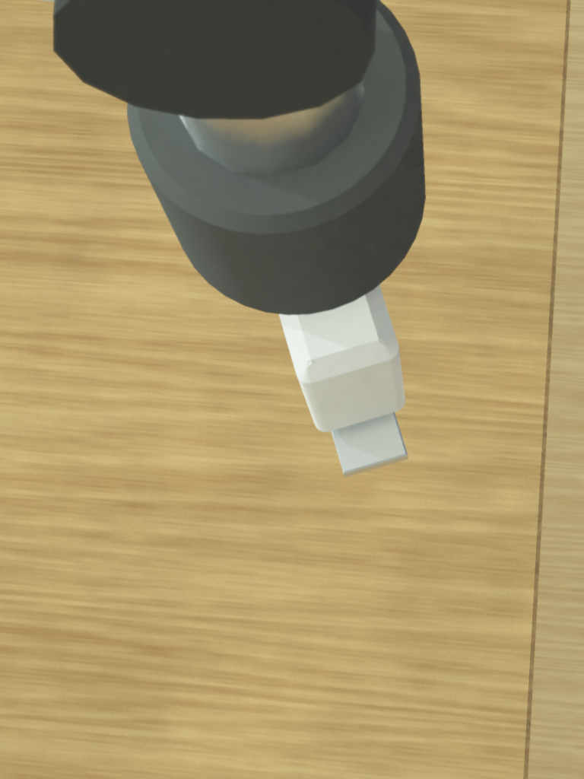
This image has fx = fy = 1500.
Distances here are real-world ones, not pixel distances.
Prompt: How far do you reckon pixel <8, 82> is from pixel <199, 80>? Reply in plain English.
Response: Roughly 0.498 m in a straight line.

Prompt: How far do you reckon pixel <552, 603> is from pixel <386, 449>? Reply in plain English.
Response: Roughly 0.864 m in a straight line.

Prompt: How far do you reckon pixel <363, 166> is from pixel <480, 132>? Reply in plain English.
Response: Roughly 0.407 m in a straight line.

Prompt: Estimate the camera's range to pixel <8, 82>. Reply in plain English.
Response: Somewhere near 0.726 m.

